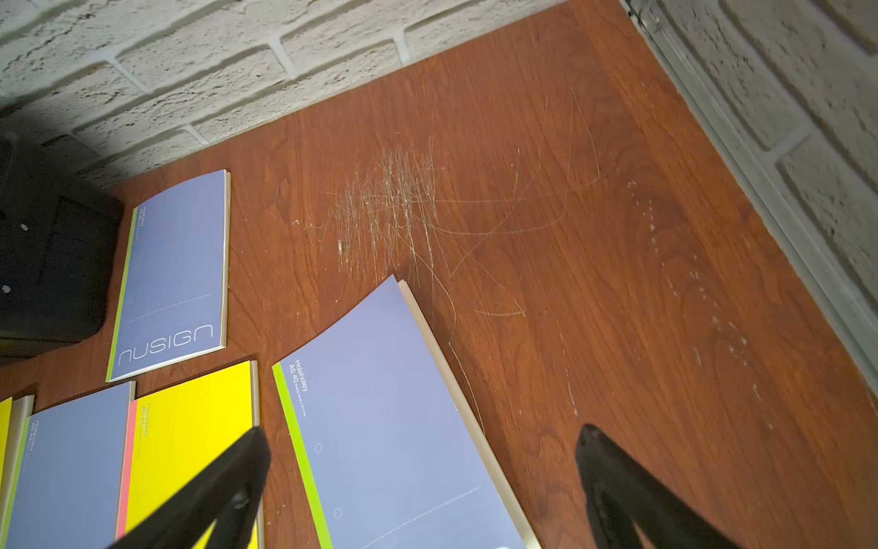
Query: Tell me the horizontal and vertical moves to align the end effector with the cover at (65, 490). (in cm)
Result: Left by 36 centimetres / down by 23 centimetres
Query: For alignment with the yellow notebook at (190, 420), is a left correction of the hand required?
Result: Yes
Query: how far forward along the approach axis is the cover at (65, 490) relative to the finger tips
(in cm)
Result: 11 centimetres
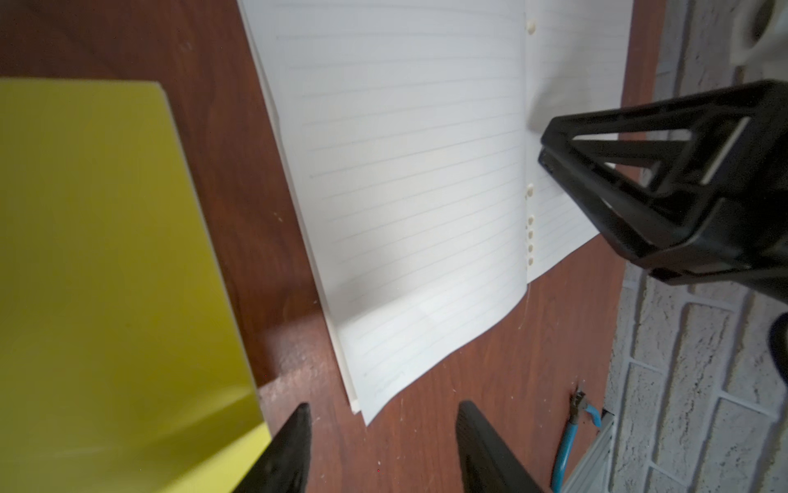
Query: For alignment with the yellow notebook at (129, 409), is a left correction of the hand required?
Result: Yes
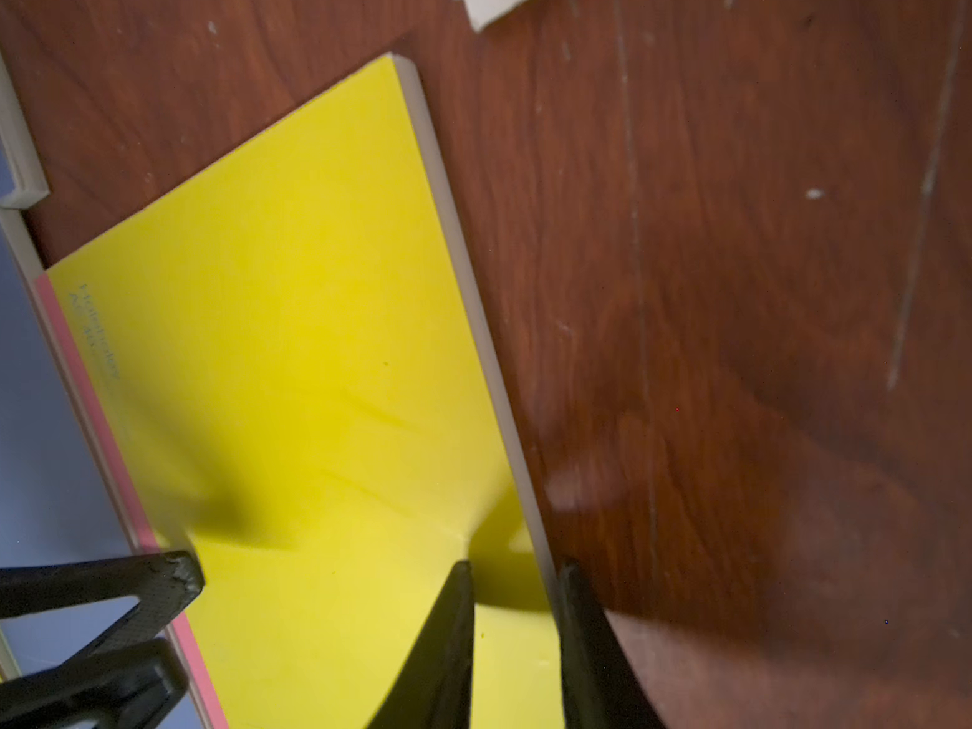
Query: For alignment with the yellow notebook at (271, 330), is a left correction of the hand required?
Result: Yes
